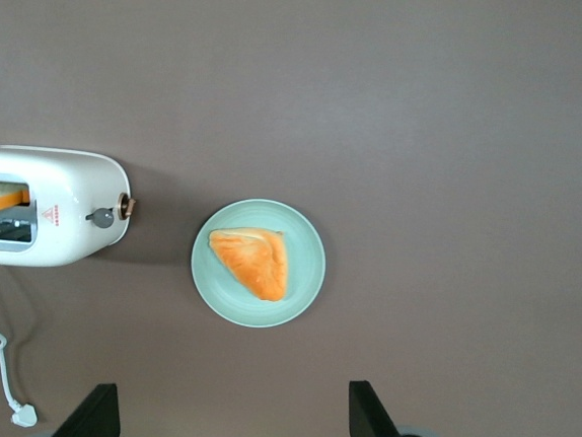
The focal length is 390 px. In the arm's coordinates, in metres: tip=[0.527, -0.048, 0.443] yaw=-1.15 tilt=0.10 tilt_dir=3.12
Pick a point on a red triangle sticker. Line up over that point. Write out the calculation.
Red triangle sticker: pixel (50, 214)
Going straight down, the gripper lands at: (268, 215)
Gap right in the image ≈ -0.238 m
Gap up in the image ≈ 0.030 m
Image right, in the arm's axes = (cos(yaw), sin(yaw)) = (cos(-1.15), sin(-1.15)) = (0.408, -0.913)
Image up, in the arm's axes = (-sin(yaw), cos(yaw)) = (0.913, 0.408)
Move = gap right · image right + gap up · image up = -0.238 · (0.408, -0.913) + 0.030 · (0.913, 0.408) = (-0.070, 0.230) m
New position = tip + move = (0.527, -0.048) + (-0.070, 0.230) = (0.457, 0.182) m
Length of the move = √((-0.070)² + 0.230²) = 0.240 m
Lined up to begin with (within 0.02 m)? 0.240 ≥ 0.02, so no
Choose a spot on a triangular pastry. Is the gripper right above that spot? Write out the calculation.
Triangular pastry: pixel (251, 263)
Going straight down, the gripper lands at: (268, 215)
Gap right in the image ≈ -0.024 m
Gap up in the image ≈ -0.061 m
Image right, in the arm's axes = (cos(yaw), sin(yaw)) = (cos(-1.15), sin(-1.15)) = (0.408, -0.913)
Image up, in the arm's axes = (-sin(yaw), cos(yaw)) = (0.913, 0.408)
Move = gap right · image right + gap up · image up = -0.024 · (0.408, -0.913) + (-0.061) · (0.913, 0.408) = (-0.065, -0.003) m
New position = tip + move = (0.527, -0.048) + (-0.065, -0.003) = (0.462, -0.051) m
Length of the move = √((-0.065)² + (-0.003)²) = 0.065 m
Lined up (within 0.02 m)? 0.065 ≥ 0.02, so no
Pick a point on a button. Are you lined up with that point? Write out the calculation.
Button: pixel (100, 217)
Going straight down, the gripper lands at: (268, 215)
Gap right in the image ≈ -0.189 m
Gap up in the image ≈ 0.022 m
Image right, in the arm's axes = (cos(yaw), sin(yaw)) = (cos(-1.15), sin(-1.15)) = (0.408, -0.913)
Image up, in the arm's axes = (-sin(yaw), cos(yaw)) = (0.913, 0.408)
Move = gap right · image right + gap up · image up = -0.189 · (0.408, -0.913) + 0.022 · (0.913, 0.408) = (-0.057, 0.182) m
New position = tip + move = (0.527, -0.048) + (-0.057, 0.182) = (0.470, 0.134) m
Length of the move = √((-0.057)² + 0.182²) = 0.191 m
Lined up (within 0.02 m)? 0.191 ≥ 0.02, so no
